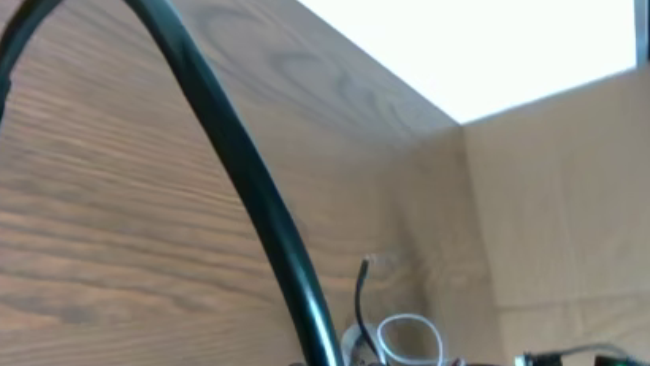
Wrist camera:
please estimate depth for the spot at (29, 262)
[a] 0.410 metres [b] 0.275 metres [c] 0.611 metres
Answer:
b
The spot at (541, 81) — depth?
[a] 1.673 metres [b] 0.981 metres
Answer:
b
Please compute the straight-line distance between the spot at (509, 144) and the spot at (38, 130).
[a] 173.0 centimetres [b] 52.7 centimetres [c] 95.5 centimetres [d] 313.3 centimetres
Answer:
c
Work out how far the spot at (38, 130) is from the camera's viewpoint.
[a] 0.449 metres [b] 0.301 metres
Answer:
b
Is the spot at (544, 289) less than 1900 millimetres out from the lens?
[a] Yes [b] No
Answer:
a
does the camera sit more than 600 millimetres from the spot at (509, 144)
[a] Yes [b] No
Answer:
a
